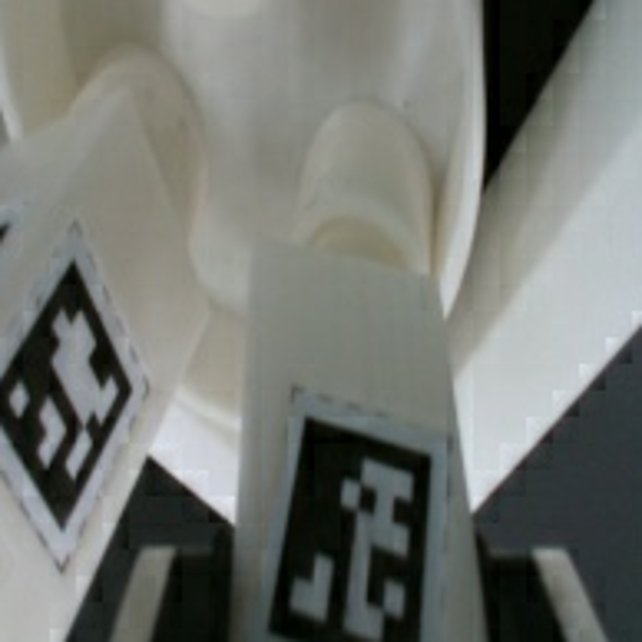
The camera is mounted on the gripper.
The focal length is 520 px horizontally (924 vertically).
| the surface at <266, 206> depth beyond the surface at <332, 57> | 22 millimetres. |
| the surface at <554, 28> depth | 110 millimetres. |
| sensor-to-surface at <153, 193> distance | 109 millimetres. |
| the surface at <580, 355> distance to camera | 107 millimetres. |
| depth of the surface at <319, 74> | 119 millimetres. |
